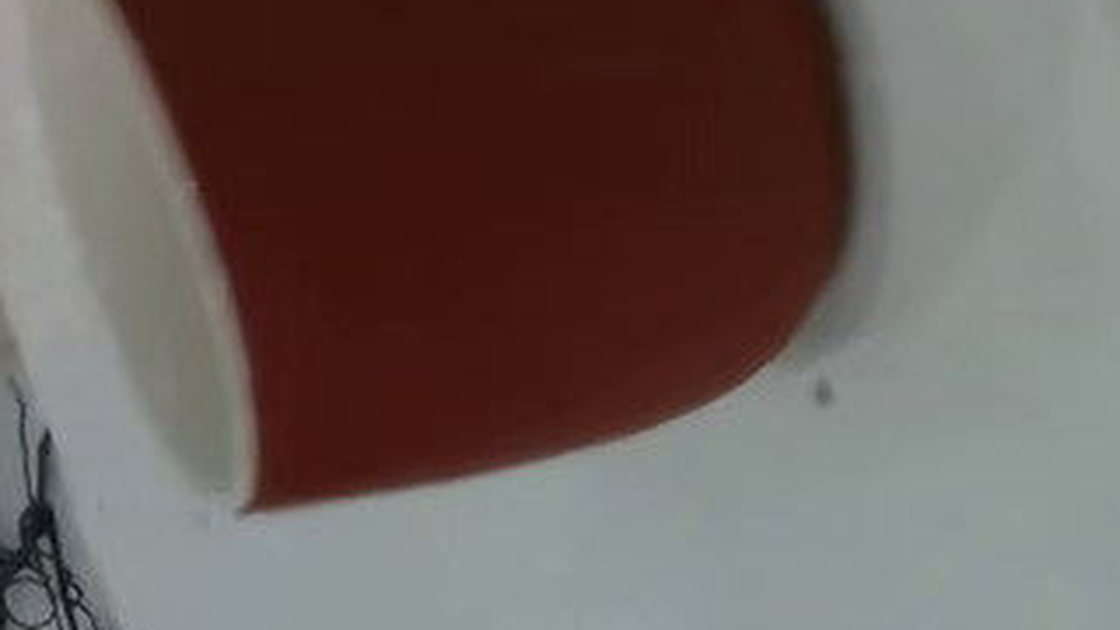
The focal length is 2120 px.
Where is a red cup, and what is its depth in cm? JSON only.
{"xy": [439, 71], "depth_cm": 24.9}
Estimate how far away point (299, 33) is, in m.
0.24
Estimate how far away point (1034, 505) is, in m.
0.27
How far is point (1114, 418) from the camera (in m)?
0.25
